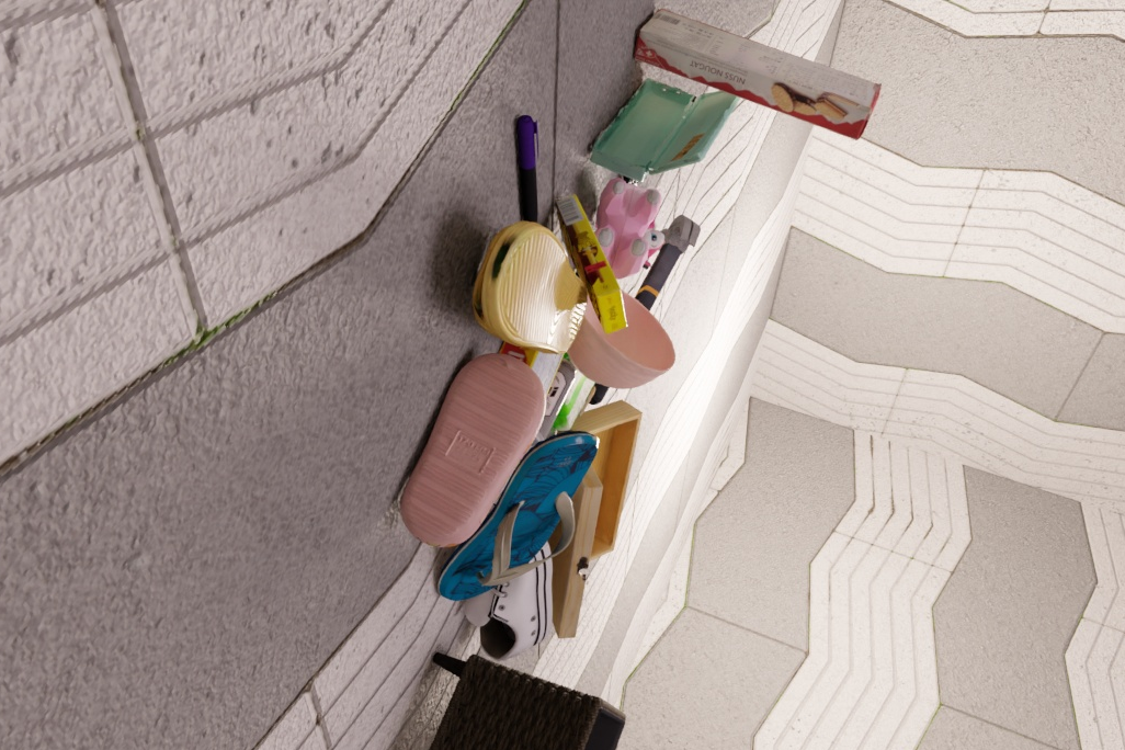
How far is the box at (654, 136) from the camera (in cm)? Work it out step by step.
Edges: (590, 159), (737, 99)
Actual size parallel to the image plane ≈ 18.1 cm
Size in the image = sqrt((737 - 590)^2 + (159 - 99)^2) = 159 px
Focal length ≈ 1010 px
Distance from the camera = focal length * actual size / size in the image = 1010 * 18.1 / 159 = 115.0 cm
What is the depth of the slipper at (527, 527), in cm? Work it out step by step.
Edges: (586, 431), (459, 601)
Actual size parallel to the image plane ≈ 21.8 cm
Size in the image = sqrt((586 - 459)^2 + (601 - 431)^2) = 212 px
Distance from the camera = focal length * actual size / size in the image = 1010 * 21.8 / 212 = 103.9 cm
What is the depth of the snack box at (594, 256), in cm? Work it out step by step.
Edges: (561, 196), (621, 330)
Actual size parallel to the image plane ≈ 15.1 cm
Size in the image = sqrt((621 - 561)^2 + (330 - 196)^2) = 147 px
Distance from the camera = focal length * actual size / size in the image = 1010 * 15.1 / 147 = 103.7 cm
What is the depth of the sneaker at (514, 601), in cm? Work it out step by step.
Edges: (463, 616), (553, 547)
Actual size parallel to the image plane ≈ 13.6 cm
Size in the image = sqrt((553 - 463)^2 + (616 - 547)^2) = 113 px
Distance from the camera = focal length * actual size / size in the image = 1010 * 13.6 / 113 = 121.6 cm
